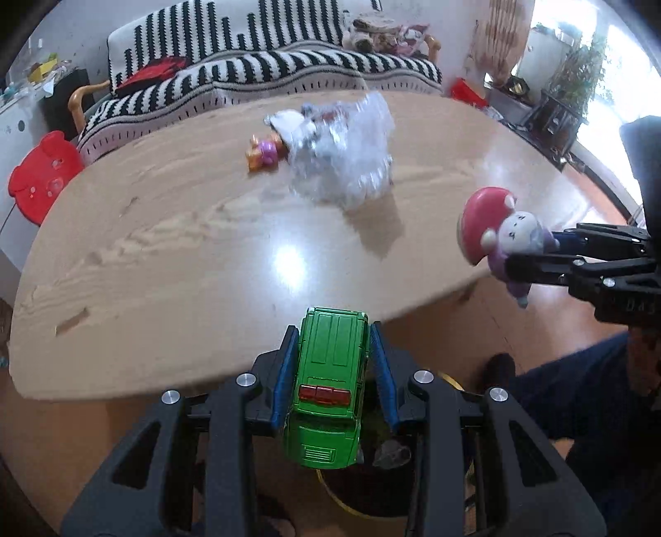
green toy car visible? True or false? True.
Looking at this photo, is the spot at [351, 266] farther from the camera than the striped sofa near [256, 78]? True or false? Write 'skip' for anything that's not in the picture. False.
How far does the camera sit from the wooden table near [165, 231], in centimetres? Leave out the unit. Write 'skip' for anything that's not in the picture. 22.9
